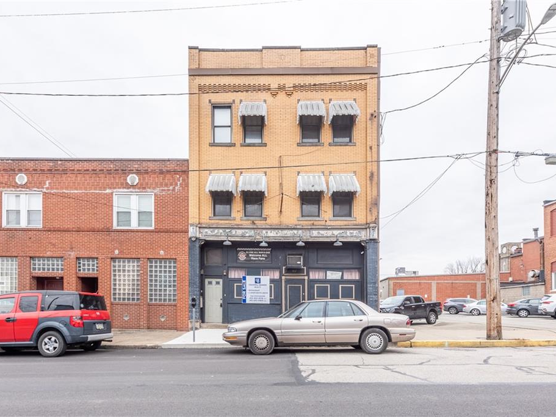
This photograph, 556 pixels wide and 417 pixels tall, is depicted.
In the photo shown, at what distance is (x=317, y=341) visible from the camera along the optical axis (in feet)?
42.0

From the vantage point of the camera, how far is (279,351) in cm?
1348

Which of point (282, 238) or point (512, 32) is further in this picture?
point (282, 238)

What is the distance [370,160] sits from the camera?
19.5 meters

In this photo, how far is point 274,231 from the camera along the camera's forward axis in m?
19.5

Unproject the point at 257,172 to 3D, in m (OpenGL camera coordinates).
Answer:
(-0.80, 1.39, -19.66)

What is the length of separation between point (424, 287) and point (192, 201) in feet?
114

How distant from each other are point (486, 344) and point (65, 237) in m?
15.3

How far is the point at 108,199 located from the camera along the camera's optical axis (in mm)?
19731

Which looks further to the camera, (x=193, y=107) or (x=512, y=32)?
(x=193, y=107)

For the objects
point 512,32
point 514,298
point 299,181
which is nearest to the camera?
point 512,32

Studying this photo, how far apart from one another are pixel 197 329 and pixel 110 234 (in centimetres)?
495

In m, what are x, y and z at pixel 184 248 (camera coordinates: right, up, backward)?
(-3.56, -1.54, -19.52)

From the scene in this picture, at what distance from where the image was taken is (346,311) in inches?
513

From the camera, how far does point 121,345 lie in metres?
15.2

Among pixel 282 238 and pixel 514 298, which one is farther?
pixel 514 298

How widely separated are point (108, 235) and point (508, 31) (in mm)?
15306

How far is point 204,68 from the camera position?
783 inches

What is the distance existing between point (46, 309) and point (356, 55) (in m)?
14.1

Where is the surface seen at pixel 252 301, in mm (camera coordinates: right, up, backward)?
(-994, -3601, -19833)

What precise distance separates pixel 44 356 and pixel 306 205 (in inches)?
413

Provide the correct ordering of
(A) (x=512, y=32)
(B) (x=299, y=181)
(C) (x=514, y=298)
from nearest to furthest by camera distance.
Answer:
(A) (x=512, y=32) → (B) (x=299, y=181) → (C) (x=514, y=298)

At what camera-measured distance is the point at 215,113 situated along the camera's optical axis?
65.9ft
